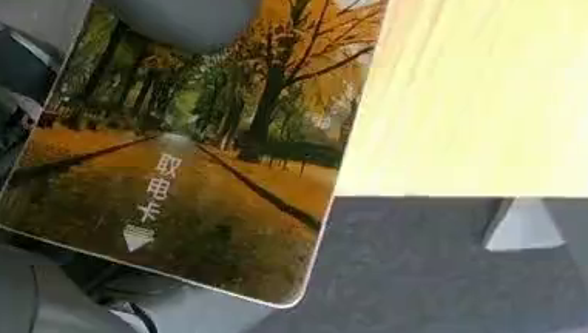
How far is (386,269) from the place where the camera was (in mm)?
1577

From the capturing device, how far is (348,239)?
57.24 inches

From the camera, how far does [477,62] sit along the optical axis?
0.843 feet

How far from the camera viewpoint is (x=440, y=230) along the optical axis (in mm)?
1580

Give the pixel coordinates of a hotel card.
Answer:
(238,134)

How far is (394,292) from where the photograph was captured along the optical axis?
1645 mm

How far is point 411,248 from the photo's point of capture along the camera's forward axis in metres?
1.568
